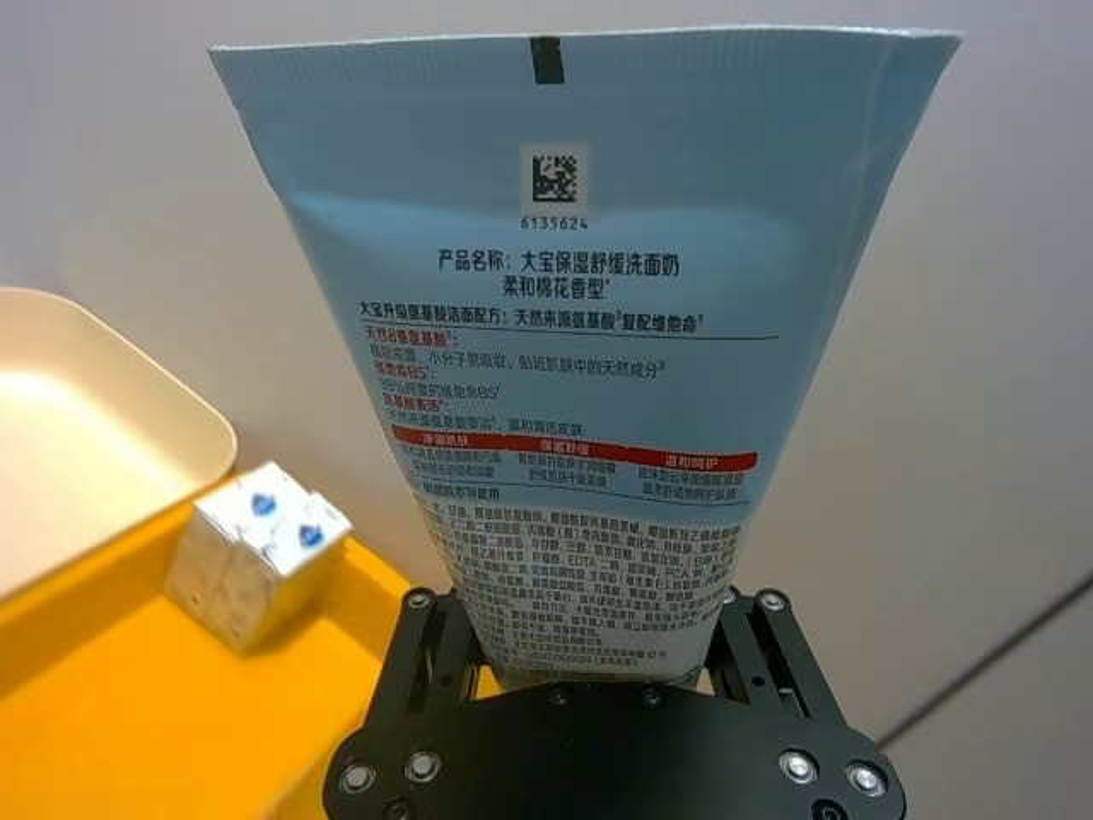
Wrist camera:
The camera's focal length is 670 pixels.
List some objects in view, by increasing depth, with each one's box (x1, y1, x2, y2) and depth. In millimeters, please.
1. white patterned tissue pack: [164, 463, 352, 653]; 381 mm
2. yellow plastic bin: [0, 504, 408, 820]; 384 mm
3. beige plastic bin: [0, 289, 236, 600]; 515 mm

